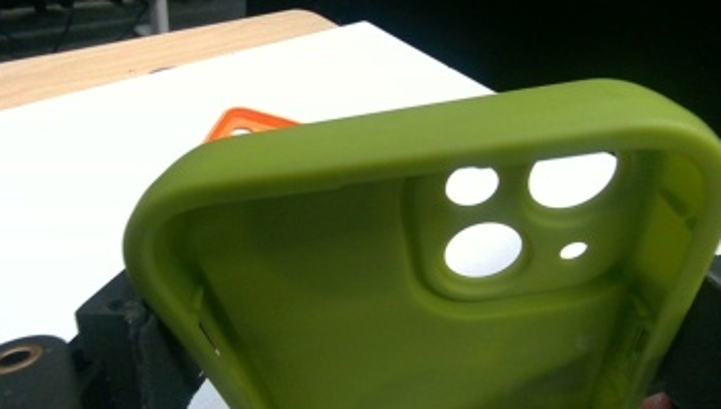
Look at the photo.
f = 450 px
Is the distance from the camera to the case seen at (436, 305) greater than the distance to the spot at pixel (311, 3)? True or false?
False
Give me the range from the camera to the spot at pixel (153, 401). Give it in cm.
Roughly 7.0 centimeters from the viewpoint.
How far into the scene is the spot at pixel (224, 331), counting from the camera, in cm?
Looks like 7.7 centimeters.
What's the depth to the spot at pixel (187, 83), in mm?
It's about 362 millimeters away.
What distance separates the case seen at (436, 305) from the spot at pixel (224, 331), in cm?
~3.7 centimeters
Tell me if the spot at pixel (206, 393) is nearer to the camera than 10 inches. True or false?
True
